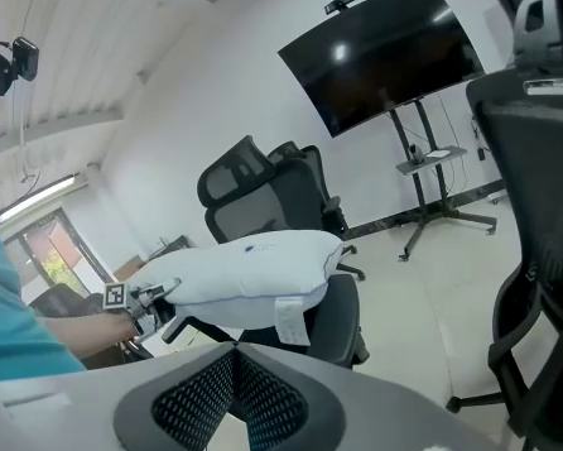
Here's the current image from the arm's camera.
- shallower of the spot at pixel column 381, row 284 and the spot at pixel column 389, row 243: The spot at pixel column 381, row 284
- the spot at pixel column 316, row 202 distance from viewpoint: 0.65 metres
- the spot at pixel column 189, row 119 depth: 1.85 metres
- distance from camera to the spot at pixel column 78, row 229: 2.21 metres
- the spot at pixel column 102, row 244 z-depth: 2.48 metres
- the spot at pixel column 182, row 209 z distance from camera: 2.41 metres
